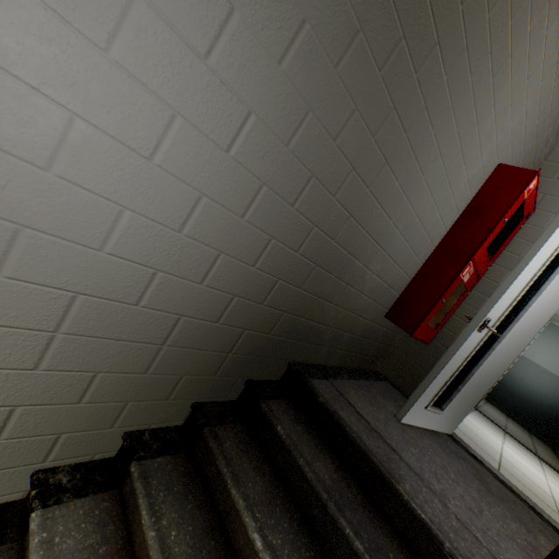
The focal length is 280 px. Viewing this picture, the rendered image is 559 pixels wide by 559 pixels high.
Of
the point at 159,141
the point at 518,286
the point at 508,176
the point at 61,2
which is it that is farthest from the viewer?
the point at 508,176

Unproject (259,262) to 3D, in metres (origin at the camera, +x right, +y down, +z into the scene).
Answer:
(-0.09, -0.08, 1.34)

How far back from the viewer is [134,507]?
1225mm

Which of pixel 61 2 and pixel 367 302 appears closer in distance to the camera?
pixel 61 2

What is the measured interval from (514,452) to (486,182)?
374 centimetres

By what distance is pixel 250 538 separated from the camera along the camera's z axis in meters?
1.17

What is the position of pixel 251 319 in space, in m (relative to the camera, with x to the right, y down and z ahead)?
(-0.15, 0.22, 1.52)

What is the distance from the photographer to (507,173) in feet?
7.46

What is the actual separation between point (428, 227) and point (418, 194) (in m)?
0.43

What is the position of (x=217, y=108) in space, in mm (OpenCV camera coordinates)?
(-199, -551, 902)

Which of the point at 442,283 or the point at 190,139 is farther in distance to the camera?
the point at 442,283

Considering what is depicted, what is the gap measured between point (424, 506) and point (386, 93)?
1970 millimetres

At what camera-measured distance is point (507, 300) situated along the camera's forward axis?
6.79 ft

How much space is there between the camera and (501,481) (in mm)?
2391

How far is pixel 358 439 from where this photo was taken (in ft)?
5.13

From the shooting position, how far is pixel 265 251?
1.33 m

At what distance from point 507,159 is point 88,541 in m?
3.63

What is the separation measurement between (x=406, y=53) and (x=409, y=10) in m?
0.14

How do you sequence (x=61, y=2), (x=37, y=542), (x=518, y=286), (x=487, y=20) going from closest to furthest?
(x=61, y=2) → (x=37, y=542) → (x=487, y=20) → (x=518, y=286)

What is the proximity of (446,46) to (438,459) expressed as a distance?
8.24ft

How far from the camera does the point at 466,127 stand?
5.88ft

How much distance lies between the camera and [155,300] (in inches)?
44.1
